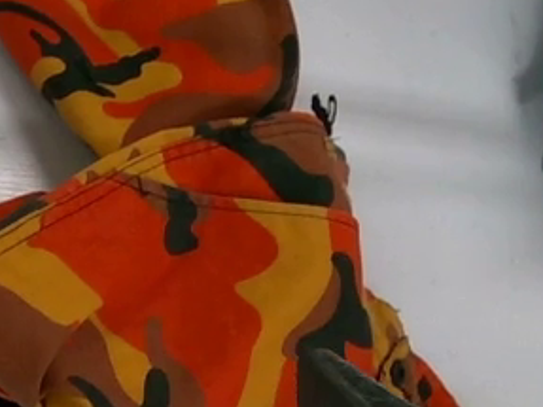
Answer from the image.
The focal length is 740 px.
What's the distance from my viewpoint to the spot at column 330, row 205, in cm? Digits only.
42.2

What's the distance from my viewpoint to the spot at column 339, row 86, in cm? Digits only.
56.2

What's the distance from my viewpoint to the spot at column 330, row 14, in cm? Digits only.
57.0

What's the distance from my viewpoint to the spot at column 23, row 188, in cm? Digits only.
41.5

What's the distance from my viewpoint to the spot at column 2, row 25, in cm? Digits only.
39.8

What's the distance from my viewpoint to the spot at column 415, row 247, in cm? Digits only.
57.3

